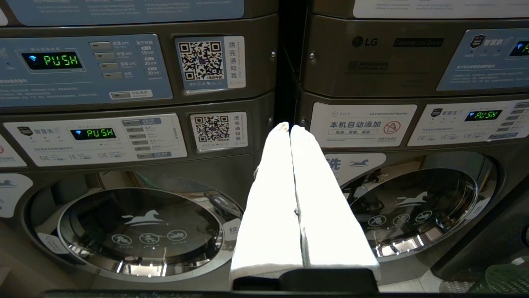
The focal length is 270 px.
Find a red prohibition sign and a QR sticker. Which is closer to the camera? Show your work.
Red prohibition sign: pixel (391, 127), depth ≈ 54.0 cm
QR sticker: pixel (201, 53), depth ≈ 40.8 cm
Compare the depths: 40.8 < 54.0
Closer to the camera: QR sticker
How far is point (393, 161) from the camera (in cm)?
61.0
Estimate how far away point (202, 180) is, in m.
0.61
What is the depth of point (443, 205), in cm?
80.8
